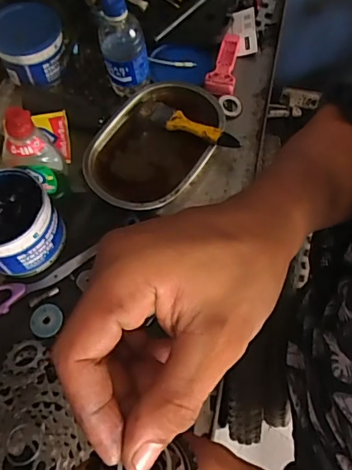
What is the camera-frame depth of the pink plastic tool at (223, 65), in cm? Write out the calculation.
Edges: (226, 33), (218, 96)
Real size across the view ≈ 10.1 cm
Apparent size = √((226 − 218)² + (96 − 33)²) = 64 px
Focal length ≈ 470 px
Distance = focal length × real size ÷ apparent size = 470 × 10.1 ÷ 64 = 74.2 cm
